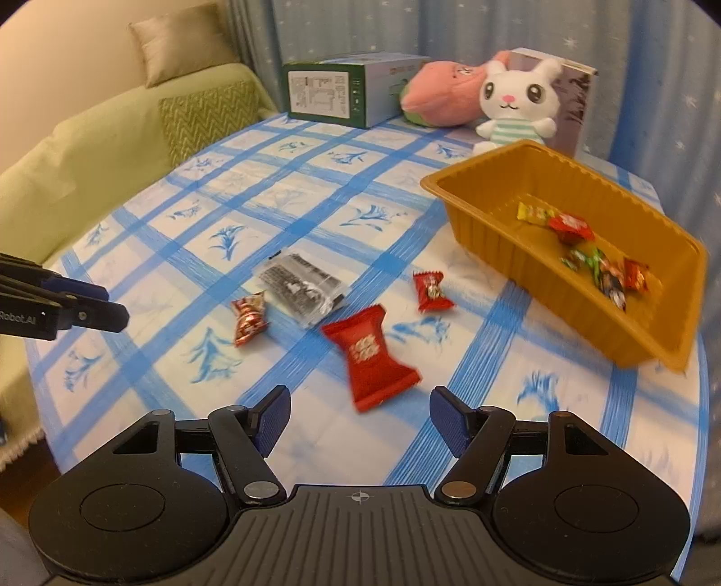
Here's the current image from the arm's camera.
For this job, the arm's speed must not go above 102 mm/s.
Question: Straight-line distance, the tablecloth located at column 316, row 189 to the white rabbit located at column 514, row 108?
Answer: About 29.9 cm.

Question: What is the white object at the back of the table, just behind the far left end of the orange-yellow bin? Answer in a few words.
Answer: A stuffed toy rabbit

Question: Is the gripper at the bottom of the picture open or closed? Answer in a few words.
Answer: It is open.

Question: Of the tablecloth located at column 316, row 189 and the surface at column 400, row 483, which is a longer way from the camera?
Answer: The tablecloth located at column 316, row 189.

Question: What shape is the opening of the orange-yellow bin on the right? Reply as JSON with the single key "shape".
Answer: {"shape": "rectangular"}

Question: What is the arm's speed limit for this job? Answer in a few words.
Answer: 102 mm/s

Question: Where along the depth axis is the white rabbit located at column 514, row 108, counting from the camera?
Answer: About 36.8 cm.

